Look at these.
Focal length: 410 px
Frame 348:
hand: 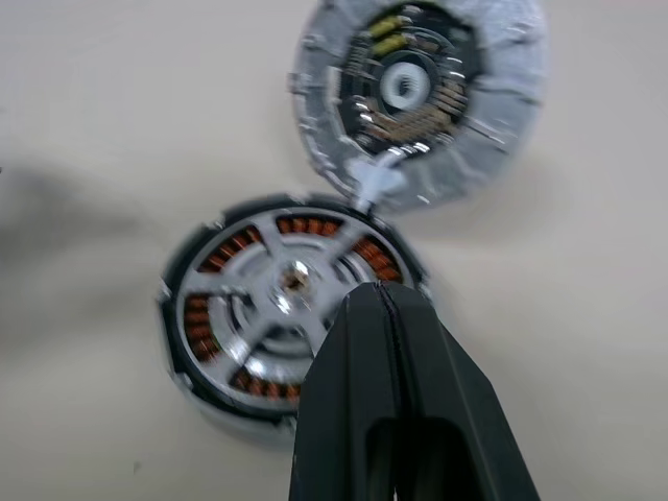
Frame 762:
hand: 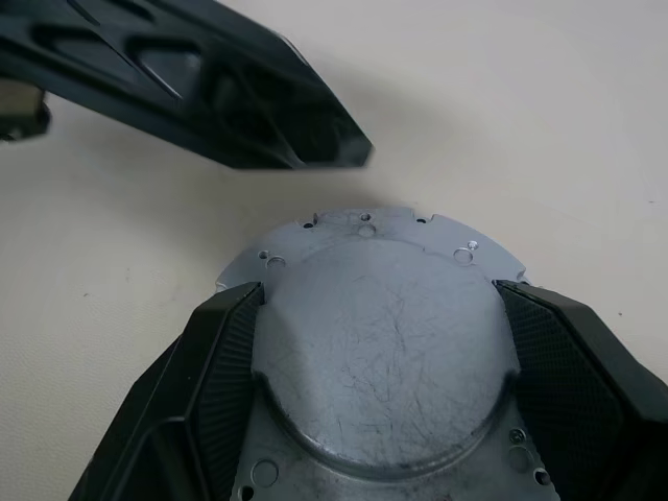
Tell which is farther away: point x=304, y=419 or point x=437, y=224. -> That's point x=437, y=224.
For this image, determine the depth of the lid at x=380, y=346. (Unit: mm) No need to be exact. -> 87 mm, roughly.
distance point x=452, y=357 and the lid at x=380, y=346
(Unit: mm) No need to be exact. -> It comes to 15 mm.
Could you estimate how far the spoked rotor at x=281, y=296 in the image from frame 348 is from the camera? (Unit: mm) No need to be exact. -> The depth is 143 mm.
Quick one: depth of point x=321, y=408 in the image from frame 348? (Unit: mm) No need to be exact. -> The camera is 62 mm from point x=321, y=408 in the image from frame 348.
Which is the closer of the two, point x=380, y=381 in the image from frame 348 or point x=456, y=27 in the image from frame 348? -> Point x=380, y=381 in the image from frame 348, it seems.
